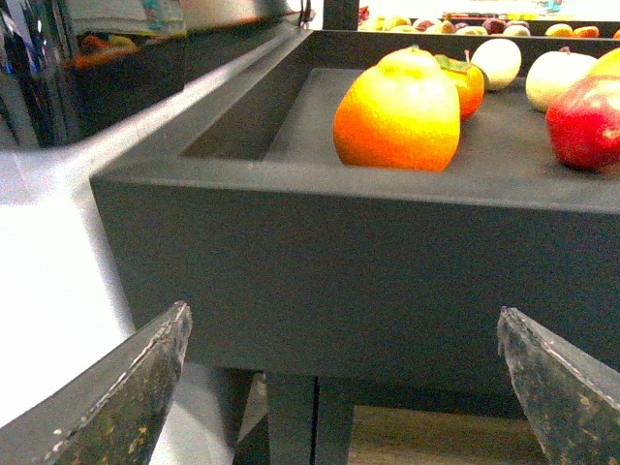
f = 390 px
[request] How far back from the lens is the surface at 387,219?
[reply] About 152 mm.
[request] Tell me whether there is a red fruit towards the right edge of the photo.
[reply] Yes, there is.
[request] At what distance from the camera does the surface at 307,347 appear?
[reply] About 188 mm.
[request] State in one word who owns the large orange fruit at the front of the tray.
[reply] Unknown
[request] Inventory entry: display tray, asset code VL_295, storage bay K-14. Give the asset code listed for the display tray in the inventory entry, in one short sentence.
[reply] The display tray's asset code is VL_295.
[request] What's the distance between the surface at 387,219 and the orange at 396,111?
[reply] About 113 mm.
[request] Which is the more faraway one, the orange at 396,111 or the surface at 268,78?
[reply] The surface at 268,78.
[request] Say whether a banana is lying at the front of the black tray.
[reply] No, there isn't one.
